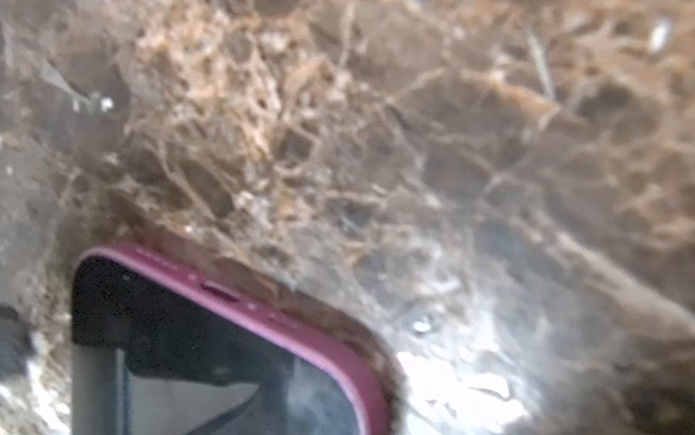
(1) What's the depth to the surface at [603, 386]?
A) 7.0 cm B) 3.2 cm C) 15.2 cm
Solution: A)
(2) The surface at [472, 261] and the surface at [89, 312]: which is further from the camera?
A) the surface at [472, 261] B) the surface at [89, 312]
Solution: B)
(3) does the camera sit more than 11 cm from the surface at [504, 307]
A) No B) Yes
Solution: A)
(4) What is the depth value of the surface at [445, 12]?
A) 7.5 cm B) 4.7 cm C) 3.0 cm
Solution: A)
(5) Check whether the distance from the camera to the surface at [368, 104] is below 6 cm.
A) No B) Yes
Solution: A)
(6) If you stretched a string from the surface at [603, 386] straight to the surface at [368, 104], how long would it be?
A) 4.9 cm B) 14.9 cm C) 8.6 cm D) 2.8 cm
Solution: A)
